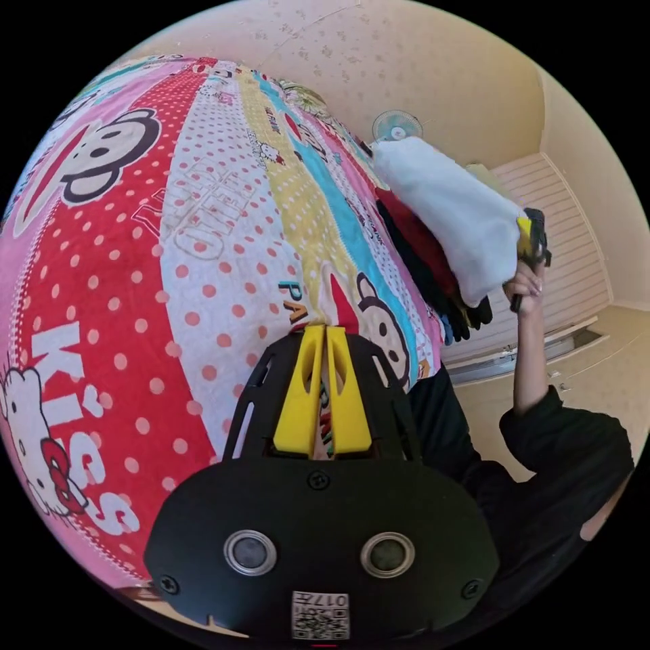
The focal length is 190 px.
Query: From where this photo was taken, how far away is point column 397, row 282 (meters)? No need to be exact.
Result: Close to 0.53 m.
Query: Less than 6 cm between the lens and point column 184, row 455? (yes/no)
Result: No.
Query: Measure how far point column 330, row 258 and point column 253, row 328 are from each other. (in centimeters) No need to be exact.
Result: My estimate is 18 cm.
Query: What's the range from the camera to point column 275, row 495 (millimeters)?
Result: Close to 42 mm.
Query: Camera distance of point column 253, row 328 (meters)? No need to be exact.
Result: Around 0.16 m.
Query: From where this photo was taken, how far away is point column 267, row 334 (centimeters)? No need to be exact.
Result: Close to 16 cm.
